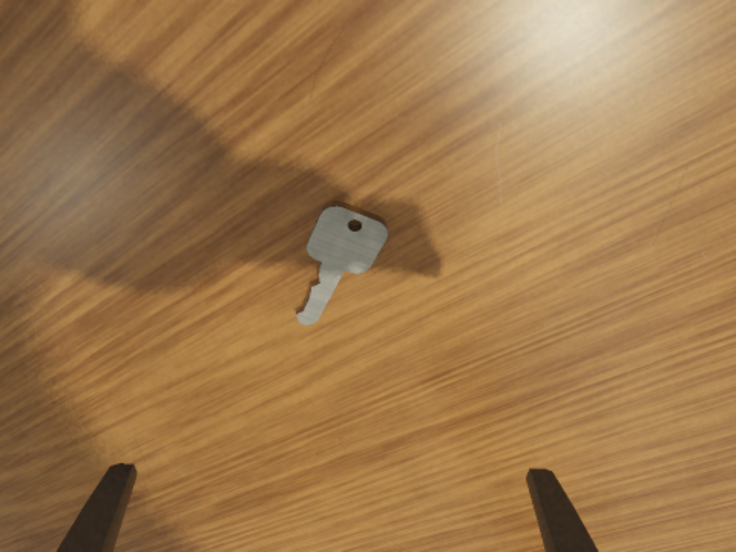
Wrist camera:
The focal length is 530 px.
Checking pixel (532, 328) against pixel (312, 433), the farther from the camera turns out to be pixel (312, 433).
The camera is separated from the key located at (341, 250) by fifteen centimetres.
The real-world distance between the key located at (341, 250) and pixel (206, 239) is approximately four centimetres.
